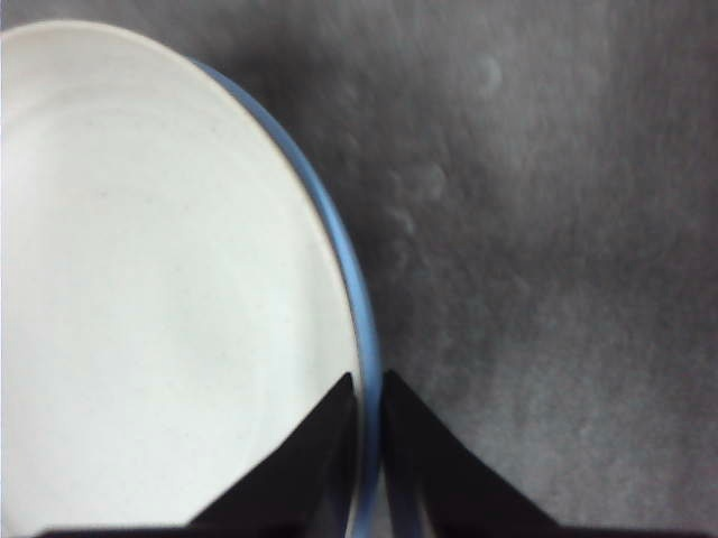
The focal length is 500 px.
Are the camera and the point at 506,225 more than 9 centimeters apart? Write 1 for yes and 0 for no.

1

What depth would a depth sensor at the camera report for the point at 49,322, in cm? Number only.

16.2

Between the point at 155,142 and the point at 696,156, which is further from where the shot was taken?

point at 696,156

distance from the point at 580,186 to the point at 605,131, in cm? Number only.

2.1

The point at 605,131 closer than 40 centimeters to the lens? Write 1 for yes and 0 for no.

1

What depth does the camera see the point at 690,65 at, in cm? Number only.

17.0

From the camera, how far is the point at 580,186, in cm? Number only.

17.6

